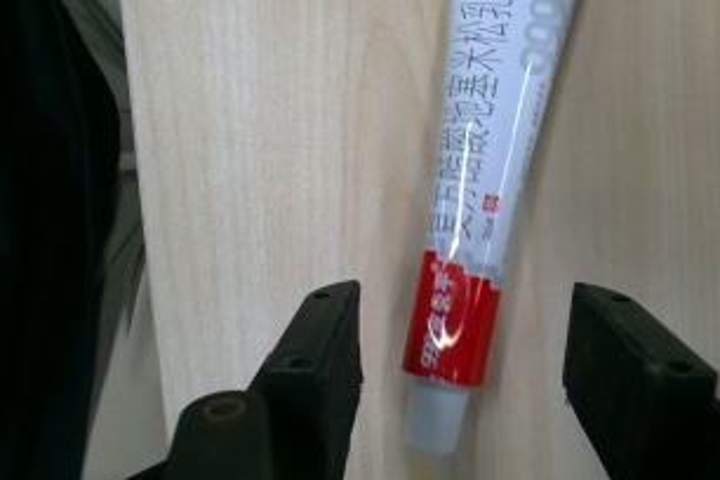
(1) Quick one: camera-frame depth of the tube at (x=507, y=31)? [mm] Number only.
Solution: 123
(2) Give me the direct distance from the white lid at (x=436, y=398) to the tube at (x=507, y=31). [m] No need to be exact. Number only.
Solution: 0.09
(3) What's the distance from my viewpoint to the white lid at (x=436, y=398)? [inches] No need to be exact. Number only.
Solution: 5
